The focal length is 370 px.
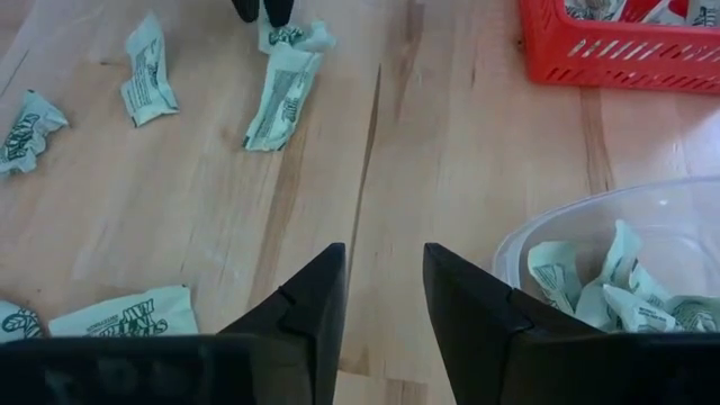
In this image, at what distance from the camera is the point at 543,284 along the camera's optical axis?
163 mm

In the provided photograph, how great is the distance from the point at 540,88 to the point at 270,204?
0.550ft

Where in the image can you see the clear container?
[608,294]

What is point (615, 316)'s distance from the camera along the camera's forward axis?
0.152 metres

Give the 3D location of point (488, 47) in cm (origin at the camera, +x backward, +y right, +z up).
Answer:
(-22.3, 8.0, 9.3)

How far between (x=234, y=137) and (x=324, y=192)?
0.193 ft

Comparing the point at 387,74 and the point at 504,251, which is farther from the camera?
the point at 387,74

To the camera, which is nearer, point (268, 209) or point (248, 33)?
point (268, 209)

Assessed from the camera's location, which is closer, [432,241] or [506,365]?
[506,365]

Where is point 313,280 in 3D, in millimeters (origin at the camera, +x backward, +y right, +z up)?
(-79, -9, -17)

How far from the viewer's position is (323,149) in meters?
0.198

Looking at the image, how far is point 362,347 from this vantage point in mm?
166

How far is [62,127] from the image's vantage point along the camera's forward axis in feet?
0.654

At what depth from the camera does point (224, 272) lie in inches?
6.91

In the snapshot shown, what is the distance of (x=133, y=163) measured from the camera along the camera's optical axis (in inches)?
7.62

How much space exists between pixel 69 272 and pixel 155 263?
4.1cm

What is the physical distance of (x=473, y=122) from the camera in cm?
20.6

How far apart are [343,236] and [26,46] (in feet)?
0.729
